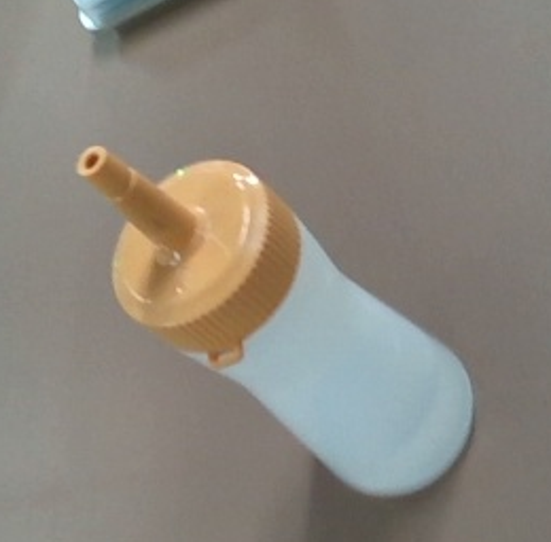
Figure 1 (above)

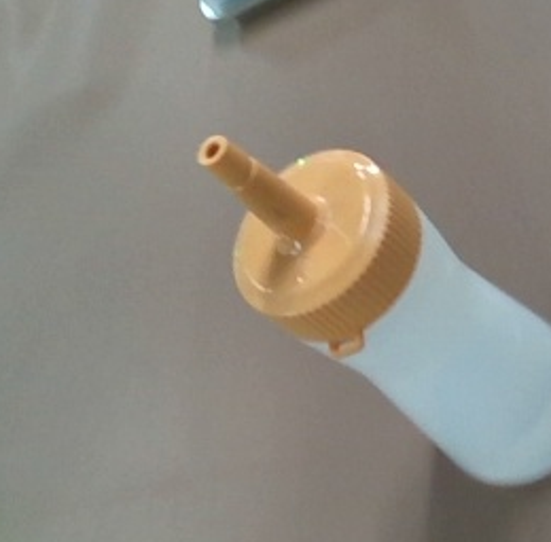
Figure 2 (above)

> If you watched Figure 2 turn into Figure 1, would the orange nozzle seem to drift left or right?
Left.
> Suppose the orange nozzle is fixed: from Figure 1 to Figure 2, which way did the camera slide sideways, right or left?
Left.
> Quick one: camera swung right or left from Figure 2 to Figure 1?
Right.
